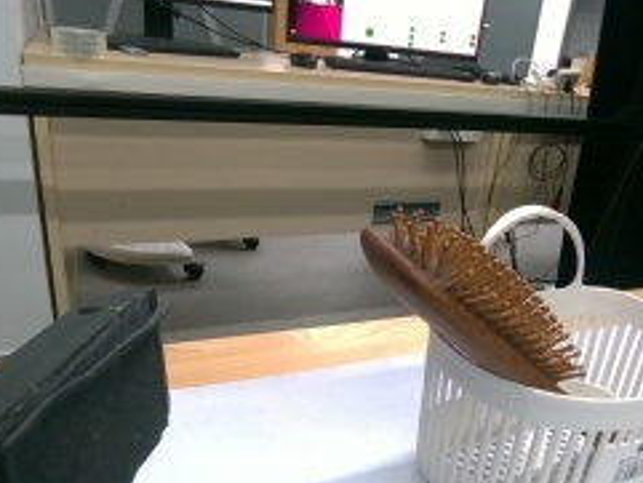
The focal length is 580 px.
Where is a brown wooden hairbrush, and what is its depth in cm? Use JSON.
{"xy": [444, 276], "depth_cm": 24.6}
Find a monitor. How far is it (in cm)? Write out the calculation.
Pixel: (377, 4)
Endpoints: (286, 5), (484, 5)
Span in pixels = 484 - 286 = 198 px
True span ≈ 61.1 cm
Depth = focal length * true span / span in pixels = 580 * 61.1 / 198 = 179.0 cm
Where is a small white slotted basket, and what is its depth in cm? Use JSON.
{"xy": [542, 462], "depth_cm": 28.2}
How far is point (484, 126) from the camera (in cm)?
127.4
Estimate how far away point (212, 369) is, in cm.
45.9
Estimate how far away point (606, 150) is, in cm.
145.9
